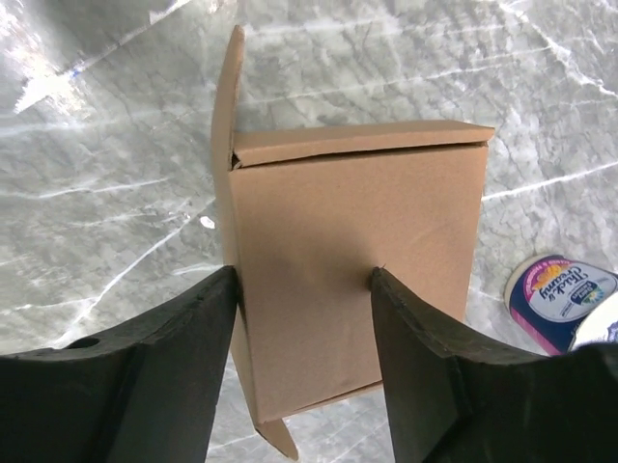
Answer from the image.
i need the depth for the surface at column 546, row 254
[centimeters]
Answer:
That's 26.1 centimeters.
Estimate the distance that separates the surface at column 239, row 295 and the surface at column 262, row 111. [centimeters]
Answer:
Roughly 9.0 centimeters.
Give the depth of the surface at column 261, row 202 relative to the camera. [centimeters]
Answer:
I'd say 12.3 centimeters.
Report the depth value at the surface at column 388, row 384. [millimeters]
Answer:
I'd estimate 110 millimeters.
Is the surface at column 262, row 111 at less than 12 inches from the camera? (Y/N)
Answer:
Y
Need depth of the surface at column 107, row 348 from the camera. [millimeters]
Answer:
Depth: 69 millimeters.
